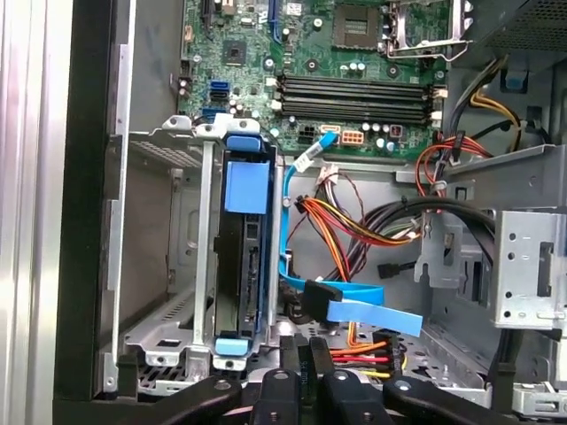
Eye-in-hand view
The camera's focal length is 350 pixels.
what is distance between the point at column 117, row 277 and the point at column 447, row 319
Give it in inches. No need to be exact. 10 inches
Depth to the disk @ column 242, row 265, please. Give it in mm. 185 millimeters
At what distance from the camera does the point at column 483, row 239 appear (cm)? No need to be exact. 23 centimeters
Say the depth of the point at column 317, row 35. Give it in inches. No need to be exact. 13 inches
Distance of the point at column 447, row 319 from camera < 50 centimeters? yep
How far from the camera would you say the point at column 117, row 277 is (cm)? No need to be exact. 17 centimeters
